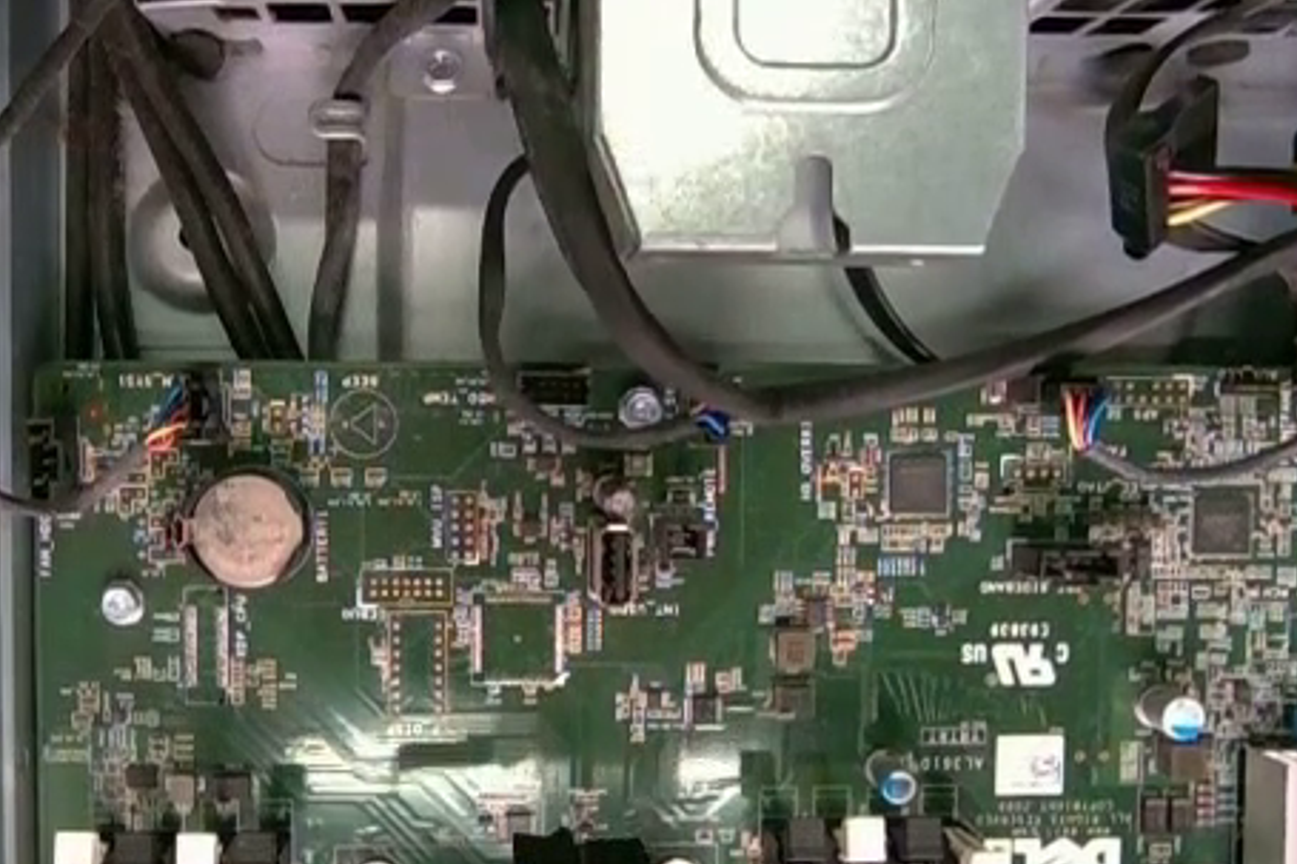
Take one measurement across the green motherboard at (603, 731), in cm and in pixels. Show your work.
Actual span: about 22.8 cm
Endpoints: (38, 720), (1252, 744)
Apparent span = sqrt((1252 - 38)^2 + (744 - 720)^2) = 1214 px
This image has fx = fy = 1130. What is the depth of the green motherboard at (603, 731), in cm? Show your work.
Distance = focal length * actual span / apparent span = 1130 * 22.8 / 1214 = 21.2 cm
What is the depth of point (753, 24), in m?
0.123
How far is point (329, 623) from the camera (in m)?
0.207
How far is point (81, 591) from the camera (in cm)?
20.5
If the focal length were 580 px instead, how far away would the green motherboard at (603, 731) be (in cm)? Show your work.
Distance = focal length * actual span / apparent span = 580 * 22.8 / 1214 = 10.9 cm
